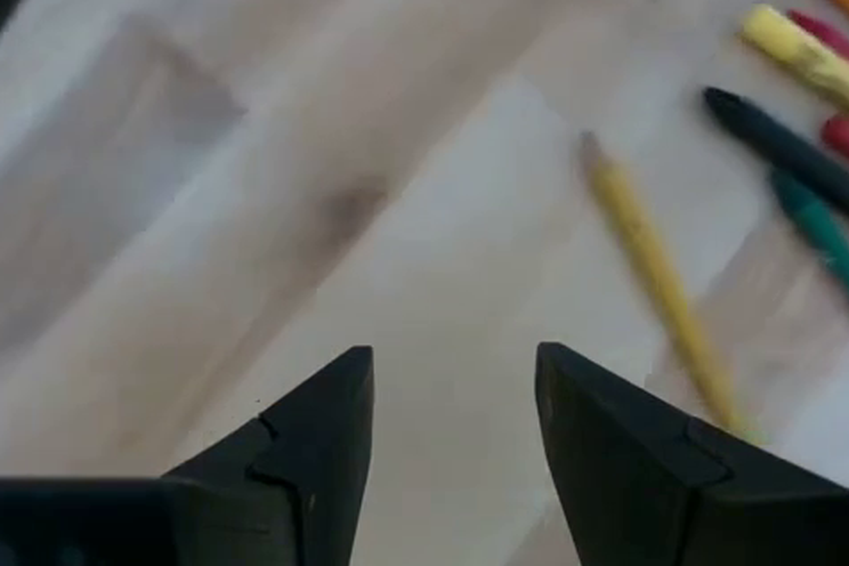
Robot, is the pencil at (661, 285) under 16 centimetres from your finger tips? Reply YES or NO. YES
